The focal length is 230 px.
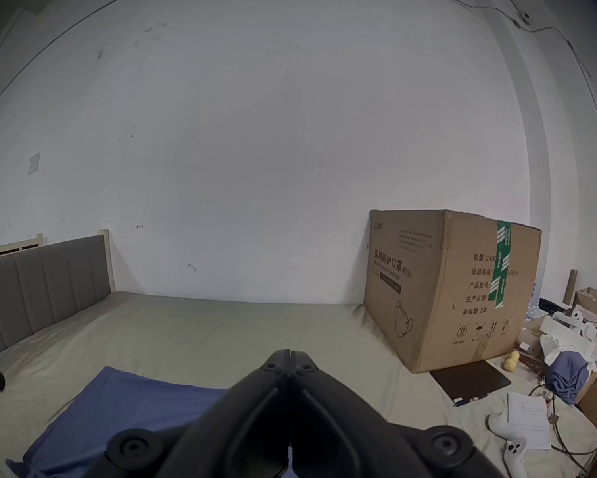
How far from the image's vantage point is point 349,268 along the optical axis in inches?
45.15

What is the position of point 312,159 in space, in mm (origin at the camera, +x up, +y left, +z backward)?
(396, -72, -1077)

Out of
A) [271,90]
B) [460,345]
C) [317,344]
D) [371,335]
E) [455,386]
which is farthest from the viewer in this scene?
[271,90]

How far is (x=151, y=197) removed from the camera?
105.7 cm

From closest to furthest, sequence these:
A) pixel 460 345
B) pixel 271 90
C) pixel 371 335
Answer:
pixel 460 345, pixel 371 335, pixel 271 90

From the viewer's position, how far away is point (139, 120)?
3.272ft

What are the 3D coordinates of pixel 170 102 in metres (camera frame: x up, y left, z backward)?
(0.793, 0.704, -1.000)

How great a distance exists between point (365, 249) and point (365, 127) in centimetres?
63.8

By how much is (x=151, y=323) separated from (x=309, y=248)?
81.5 cm

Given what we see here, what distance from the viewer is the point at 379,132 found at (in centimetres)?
106.7

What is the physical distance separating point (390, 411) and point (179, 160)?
4.424 ft

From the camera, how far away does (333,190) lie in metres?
1.099

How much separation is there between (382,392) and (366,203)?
86.4 centimetres

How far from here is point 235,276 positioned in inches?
44.25

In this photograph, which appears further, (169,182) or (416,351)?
(169,182)

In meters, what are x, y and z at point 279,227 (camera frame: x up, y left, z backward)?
(0.058, 0.093, -1.108)

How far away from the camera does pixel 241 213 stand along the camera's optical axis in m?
1.092

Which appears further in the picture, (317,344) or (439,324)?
(317,344)

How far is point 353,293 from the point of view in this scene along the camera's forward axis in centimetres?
116.3

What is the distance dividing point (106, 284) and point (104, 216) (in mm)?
418

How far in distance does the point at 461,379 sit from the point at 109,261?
5.849 feet

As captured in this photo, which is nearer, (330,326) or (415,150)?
(330,326)

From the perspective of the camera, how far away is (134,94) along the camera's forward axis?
3.182 ft
